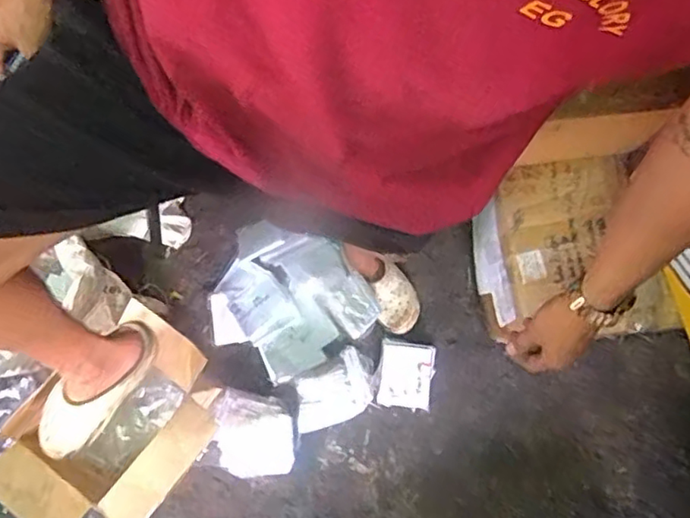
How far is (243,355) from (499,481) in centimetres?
64.7

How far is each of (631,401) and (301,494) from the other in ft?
2.592

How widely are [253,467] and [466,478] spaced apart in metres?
0.470

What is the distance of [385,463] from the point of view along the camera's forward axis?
1.367 metres

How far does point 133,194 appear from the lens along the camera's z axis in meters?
0.573

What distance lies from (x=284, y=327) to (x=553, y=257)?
1.978ft

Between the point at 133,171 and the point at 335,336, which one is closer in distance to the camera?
the point at 133,171

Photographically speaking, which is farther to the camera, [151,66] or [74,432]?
[74,432]

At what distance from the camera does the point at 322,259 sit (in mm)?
1420

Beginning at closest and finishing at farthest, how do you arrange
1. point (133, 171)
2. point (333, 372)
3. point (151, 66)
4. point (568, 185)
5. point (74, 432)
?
point (151, 66) < point (133, 171) < point (74, 432) < point (568, 185) < point (333, 372)

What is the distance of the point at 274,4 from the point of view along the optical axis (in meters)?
0.342

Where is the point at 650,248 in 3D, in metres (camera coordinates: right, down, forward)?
(0.267, -0.009, 0.533)

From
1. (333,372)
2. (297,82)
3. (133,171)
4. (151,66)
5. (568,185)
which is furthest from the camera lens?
(333,372)

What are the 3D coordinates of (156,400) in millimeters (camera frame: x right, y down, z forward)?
(-362, 272, 1171)

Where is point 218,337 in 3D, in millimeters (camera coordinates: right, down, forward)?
(-299, 185, 1437)

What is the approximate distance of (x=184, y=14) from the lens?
0.397 m

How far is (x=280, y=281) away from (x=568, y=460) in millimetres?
770

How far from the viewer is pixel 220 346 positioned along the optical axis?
1432mm

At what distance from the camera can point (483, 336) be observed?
1422mm

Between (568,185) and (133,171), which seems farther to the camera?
(568,185)

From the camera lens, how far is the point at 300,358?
1.361 m

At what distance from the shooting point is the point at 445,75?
368mm

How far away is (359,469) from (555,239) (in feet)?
2.191
